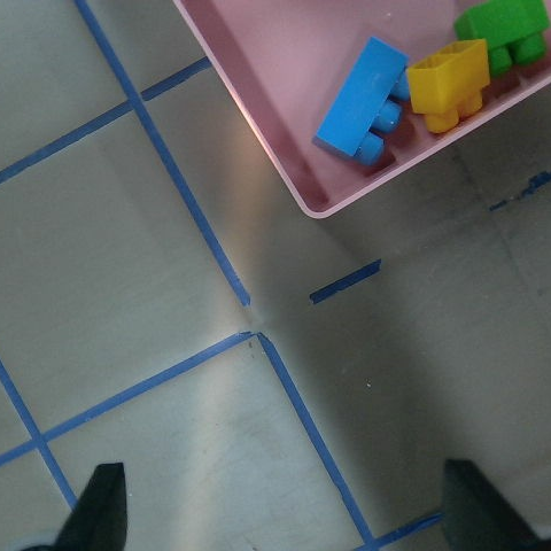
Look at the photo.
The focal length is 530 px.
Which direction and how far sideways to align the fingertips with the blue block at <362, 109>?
0.087 m right

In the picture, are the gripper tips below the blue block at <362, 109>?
yes

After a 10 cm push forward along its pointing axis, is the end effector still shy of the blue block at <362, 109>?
yes

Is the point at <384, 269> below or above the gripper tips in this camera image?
above

